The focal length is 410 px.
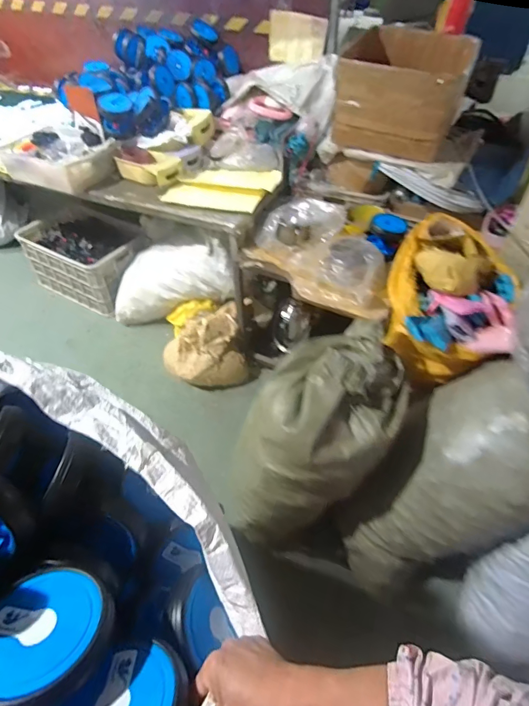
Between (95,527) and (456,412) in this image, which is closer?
(95,527)

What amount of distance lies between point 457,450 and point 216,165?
4.690 feet

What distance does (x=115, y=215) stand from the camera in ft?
7.736

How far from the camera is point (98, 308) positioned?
6.989 ft

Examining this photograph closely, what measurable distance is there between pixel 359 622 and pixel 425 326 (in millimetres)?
886

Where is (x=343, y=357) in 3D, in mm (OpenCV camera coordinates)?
(191, 12, 1000)

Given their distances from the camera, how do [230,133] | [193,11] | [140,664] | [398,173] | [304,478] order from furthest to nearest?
[193,11], [230,133], [398,173], [304,478], [140,664]

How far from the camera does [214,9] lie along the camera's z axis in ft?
6.164

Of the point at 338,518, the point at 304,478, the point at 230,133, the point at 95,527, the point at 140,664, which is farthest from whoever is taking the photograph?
the point at 230,133

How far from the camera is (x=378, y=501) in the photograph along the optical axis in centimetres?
128.8

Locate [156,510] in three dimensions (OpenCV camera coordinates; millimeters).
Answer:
(-158, 232, 608)

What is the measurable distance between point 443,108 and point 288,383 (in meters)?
1.014

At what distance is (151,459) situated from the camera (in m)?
0.511

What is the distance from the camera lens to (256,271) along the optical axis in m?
1.485

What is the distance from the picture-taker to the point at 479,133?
1.572 metres

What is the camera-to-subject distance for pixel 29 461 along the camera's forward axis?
524 millimetres

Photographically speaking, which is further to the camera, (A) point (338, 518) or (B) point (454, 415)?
(A) point (338, 518)

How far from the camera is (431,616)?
3.958 ft

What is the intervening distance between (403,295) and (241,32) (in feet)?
5.165

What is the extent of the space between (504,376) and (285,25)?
1786 millimetres

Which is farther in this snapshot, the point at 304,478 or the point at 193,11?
the point at 193,11

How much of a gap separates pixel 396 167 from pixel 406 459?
1.003 metres

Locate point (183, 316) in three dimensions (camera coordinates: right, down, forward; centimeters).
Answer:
(-36.6, -16.3, 187.1)
